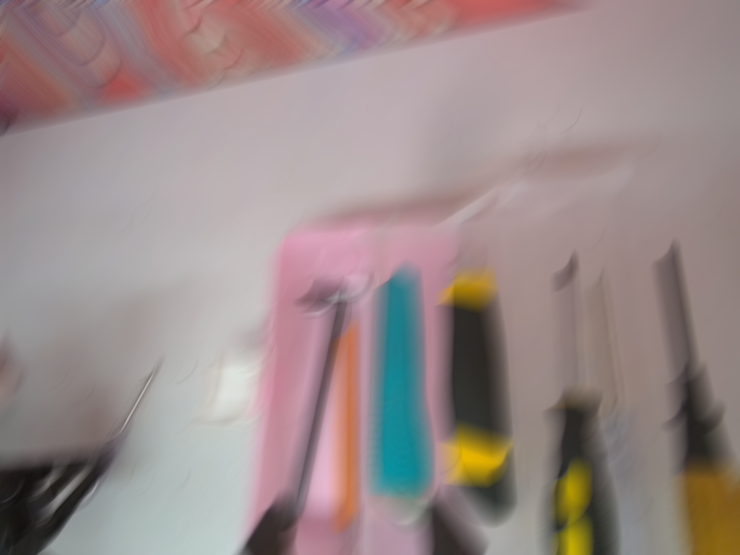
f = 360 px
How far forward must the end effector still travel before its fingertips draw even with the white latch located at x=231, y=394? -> 17.9 centimetres.
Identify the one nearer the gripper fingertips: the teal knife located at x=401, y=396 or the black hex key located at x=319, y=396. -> The teal knife.
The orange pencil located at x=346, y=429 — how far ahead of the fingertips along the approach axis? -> 18.5 centimetres.
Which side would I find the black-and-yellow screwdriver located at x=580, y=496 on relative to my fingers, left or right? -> Right.
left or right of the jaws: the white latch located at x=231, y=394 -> Left.
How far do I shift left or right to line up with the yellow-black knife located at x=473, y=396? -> 7.9 centimetres to the right.
